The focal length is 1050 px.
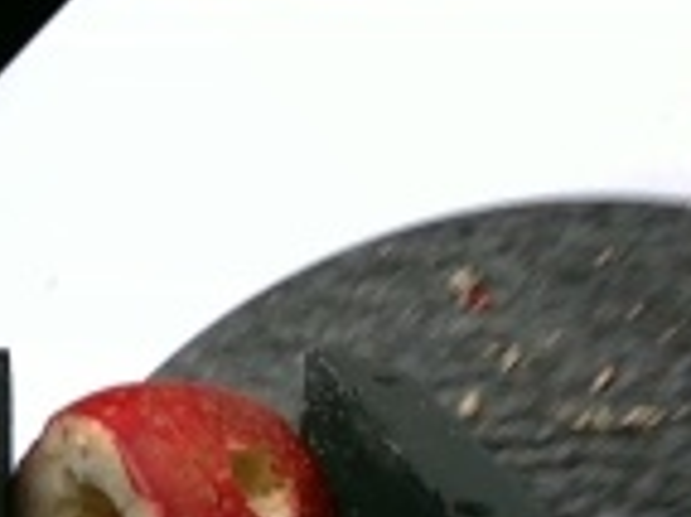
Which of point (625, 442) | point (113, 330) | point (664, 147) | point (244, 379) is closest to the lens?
point (625, 442)

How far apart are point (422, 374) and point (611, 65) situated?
127 millimetres

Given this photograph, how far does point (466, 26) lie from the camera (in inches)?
15.48

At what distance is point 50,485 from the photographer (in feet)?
0.281

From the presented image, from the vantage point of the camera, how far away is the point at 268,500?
0.089 m

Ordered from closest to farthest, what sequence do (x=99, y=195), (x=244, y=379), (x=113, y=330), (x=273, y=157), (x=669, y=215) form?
(x=669, y=215)
(x=244, y=379)
(x=113, y=330)
(x=273, y=157)
(x=99, y=195)

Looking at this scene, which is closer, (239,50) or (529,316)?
(529,316)

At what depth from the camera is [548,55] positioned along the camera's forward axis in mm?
359

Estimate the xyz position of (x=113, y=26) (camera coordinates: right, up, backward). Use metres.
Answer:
(-0.121, 0.122, -0.551)

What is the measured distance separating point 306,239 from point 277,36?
14.2 cm

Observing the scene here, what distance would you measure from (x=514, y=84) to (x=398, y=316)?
0.369ft

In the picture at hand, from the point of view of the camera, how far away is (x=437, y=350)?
0.264 metres

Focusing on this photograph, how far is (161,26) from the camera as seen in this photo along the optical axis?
0.520m

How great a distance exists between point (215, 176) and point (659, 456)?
214 millimetres

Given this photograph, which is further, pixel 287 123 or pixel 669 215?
pixel 287 123

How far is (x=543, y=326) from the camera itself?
0.841 feet

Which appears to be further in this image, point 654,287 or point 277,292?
point 277,292

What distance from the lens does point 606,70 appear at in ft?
1.117

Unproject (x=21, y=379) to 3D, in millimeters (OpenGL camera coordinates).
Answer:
(-112, -41, -353)

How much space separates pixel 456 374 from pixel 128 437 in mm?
178

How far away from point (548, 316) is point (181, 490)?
0.182 metres

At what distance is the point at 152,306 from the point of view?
1.155 feet

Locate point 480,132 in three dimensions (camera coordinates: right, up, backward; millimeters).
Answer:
(38, 37, -344)
